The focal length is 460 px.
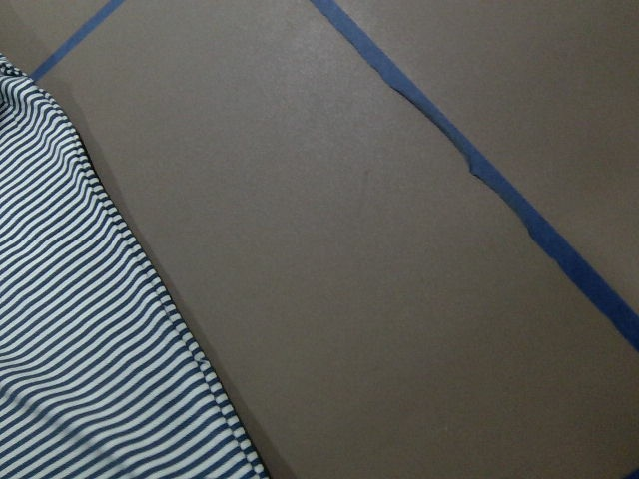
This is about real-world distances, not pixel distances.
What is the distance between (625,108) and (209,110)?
219 millimetres

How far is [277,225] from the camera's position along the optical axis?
250 millimetres

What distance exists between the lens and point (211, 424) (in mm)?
229

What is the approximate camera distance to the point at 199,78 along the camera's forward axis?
287 mm

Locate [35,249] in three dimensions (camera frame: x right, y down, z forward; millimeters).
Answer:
(-181, 8, 293)

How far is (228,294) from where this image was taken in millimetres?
249

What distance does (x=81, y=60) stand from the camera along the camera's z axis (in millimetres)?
322

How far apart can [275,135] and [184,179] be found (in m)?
0.06

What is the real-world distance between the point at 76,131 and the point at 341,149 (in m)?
0.18

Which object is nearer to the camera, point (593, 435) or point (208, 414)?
point (593, 435)

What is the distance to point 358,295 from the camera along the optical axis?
228mm

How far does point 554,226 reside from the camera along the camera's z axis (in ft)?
0.69

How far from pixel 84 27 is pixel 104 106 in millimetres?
71

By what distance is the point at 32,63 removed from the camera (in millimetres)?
337

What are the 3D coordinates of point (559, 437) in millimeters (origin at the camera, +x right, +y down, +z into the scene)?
(99, 83, 190)

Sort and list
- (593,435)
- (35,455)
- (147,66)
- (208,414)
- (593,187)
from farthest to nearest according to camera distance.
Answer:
(147,66) > (35,455) > (208,414) > (593,187) > (593,435)

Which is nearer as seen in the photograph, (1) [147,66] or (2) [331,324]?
(2) [331,324]

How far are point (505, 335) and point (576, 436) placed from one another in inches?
1.86

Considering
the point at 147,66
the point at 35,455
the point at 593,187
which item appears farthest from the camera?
the point at 147,66

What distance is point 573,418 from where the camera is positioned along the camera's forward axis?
0.19m

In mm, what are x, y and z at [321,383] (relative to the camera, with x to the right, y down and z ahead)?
(1, 71, 224)

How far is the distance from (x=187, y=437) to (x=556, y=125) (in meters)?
0.24

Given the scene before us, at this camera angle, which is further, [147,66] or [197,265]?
[147,66]
